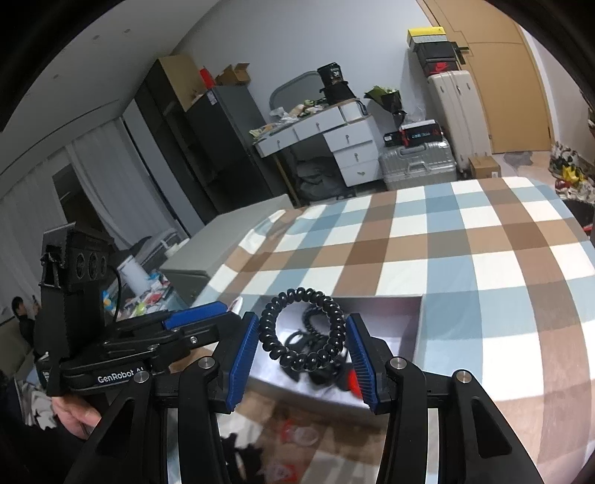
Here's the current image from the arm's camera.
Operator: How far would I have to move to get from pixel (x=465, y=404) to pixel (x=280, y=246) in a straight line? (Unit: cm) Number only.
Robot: 47.4
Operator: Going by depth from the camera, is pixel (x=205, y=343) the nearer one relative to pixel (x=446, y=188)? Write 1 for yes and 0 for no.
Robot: 1
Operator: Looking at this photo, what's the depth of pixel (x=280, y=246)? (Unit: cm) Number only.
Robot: 50.5
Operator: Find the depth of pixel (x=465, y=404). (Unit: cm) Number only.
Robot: 4.8
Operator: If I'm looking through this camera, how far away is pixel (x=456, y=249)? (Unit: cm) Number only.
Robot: 26.1
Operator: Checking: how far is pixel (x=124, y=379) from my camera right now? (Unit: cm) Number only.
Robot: 8.1
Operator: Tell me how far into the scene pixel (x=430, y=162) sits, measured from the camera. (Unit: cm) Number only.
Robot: 109.8
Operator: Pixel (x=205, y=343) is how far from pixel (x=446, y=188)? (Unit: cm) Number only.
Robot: 48.6
